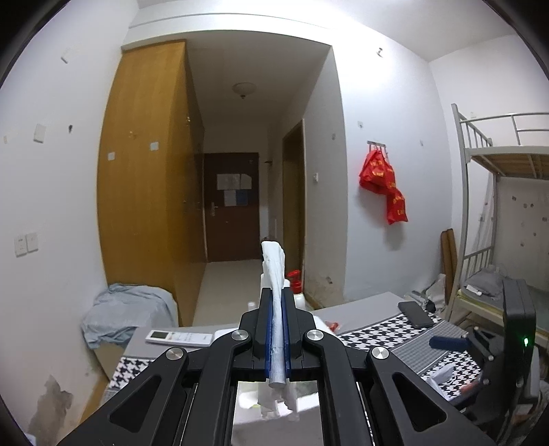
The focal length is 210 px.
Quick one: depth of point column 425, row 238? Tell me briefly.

The camera is separated from point column 425, row 238 by 1.77 m.

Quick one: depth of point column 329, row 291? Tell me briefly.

The camera is separated from point column 329, row 291 by 1.84 m.

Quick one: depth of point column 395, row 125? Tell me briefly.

The camera is separated from point column 395, row 125 by 1.49 m.

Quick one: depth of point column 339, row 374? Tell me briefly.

The camera is separated from point column 339, row 374 by 0.05 m.

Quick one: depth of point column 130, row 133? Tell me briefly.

The camera is separated from point column 130, row 133 by 1.10 m.

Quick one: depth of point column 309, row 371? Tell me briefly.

The camera is separated from point column 309, row 371 by 0.06 m.

